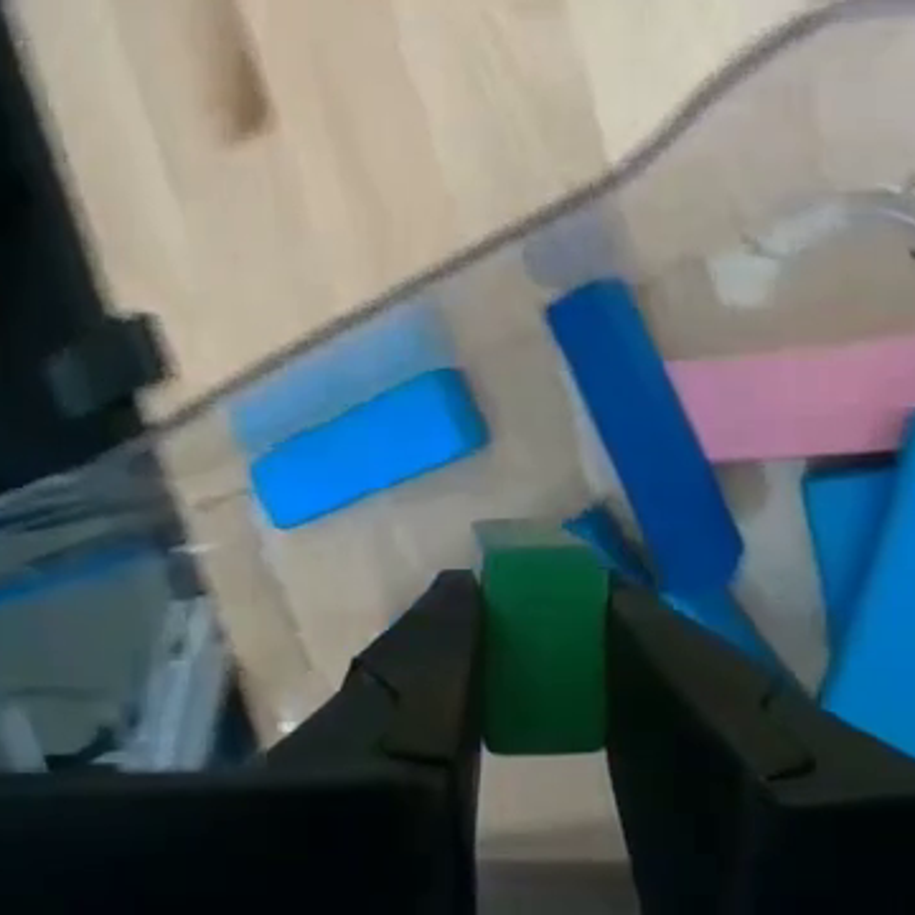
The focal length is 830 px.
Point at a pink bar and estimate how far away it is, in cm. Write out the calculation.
Pixel: (806, 402)
Edge pixels: (813, 348), (825, 454)
Size in the image = sqrt((825 - 813)**2 + (454 - 348)**2) = 107 px
Physical size ~ 2.4 cm
Distance = focal length * physical size / size in the image = 830 * 2.4 / 107 = 18.6 cm
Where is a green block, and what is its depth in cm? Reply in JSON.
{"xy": [547, 585], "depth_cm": 9.3}
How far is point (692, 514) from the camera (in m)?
0.20
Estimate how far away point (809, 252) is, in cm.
19.3
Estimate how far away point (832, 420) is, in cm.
18.1
